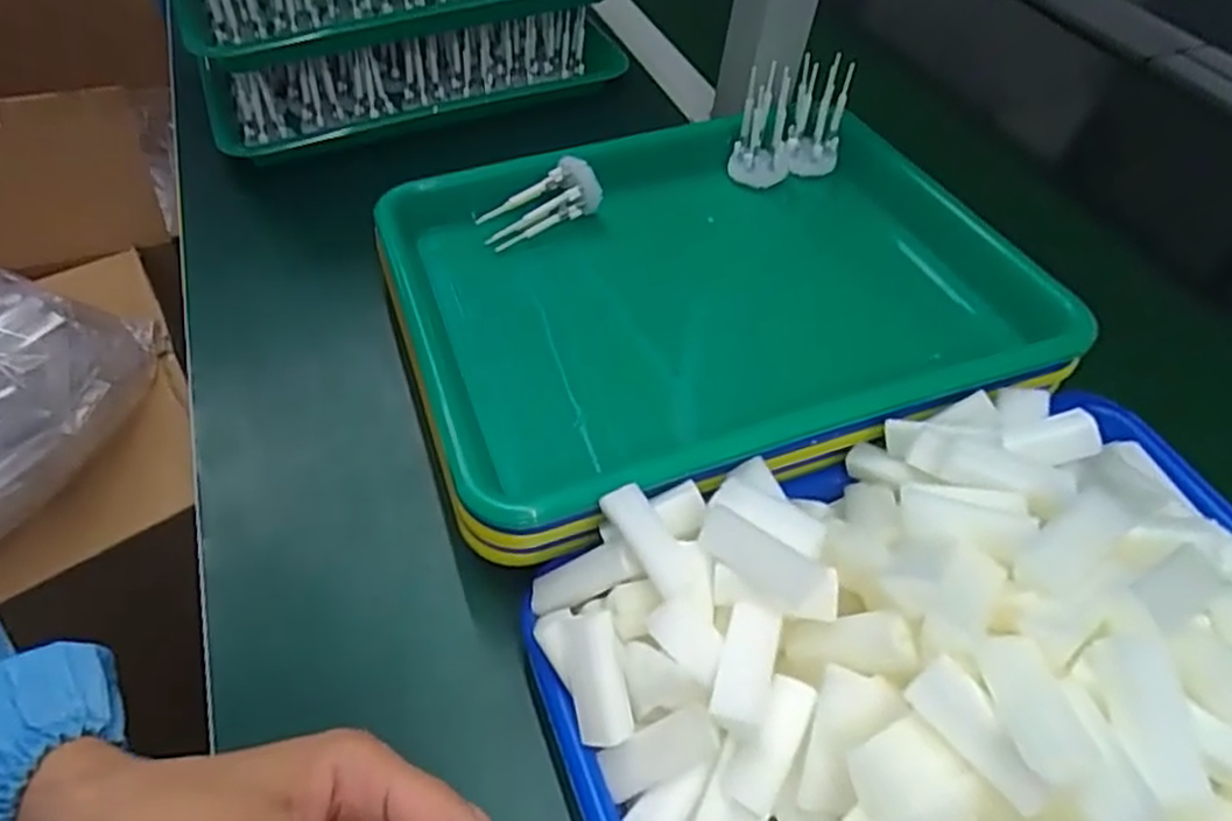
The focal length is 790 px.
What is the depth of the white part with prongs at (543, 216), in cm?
48.8
